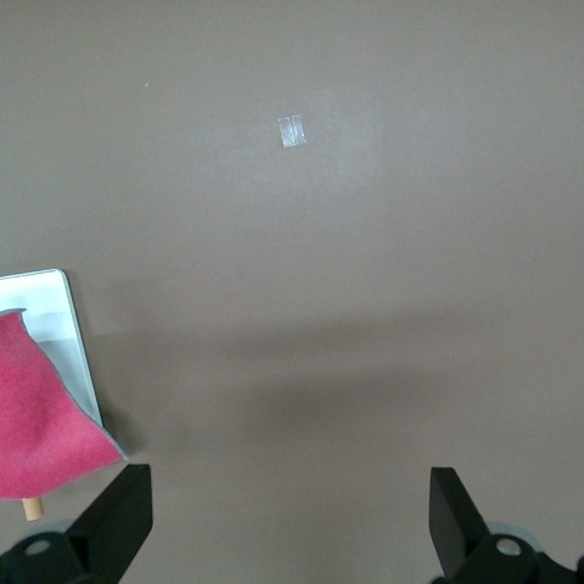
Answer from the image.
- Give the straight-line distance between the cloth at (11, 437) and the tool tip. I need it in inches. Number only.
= 16.2
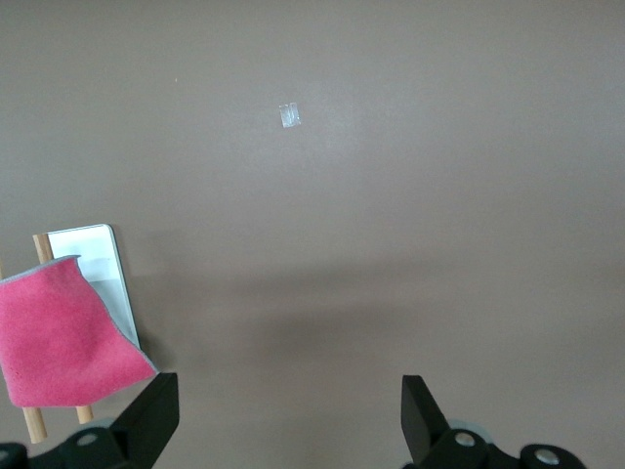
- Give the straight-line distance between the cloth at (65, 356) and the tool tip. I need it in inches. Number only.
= 16.5
